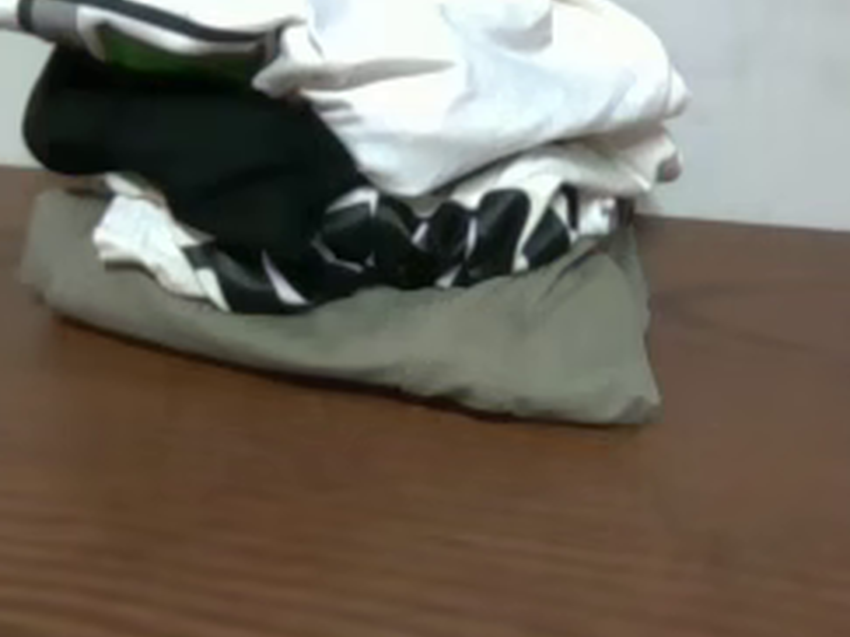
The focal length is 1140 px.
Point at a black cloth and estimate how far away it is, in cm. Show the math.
Location: (250, 169)
Endpoints: (168, 204), (220, 82)
Size in pixels = sqrt((220 - 168)^2 + (204 - 82)^2) = 133 px
True size ≈ 5.0 cm
Depth = focal length * true size / size in pixels = 1140 * 5.0 / 133 = 42.9 cm
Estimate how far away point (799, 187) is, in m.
0.590
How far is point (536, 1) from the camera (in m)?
0.450
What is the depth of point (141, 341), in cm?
48.1
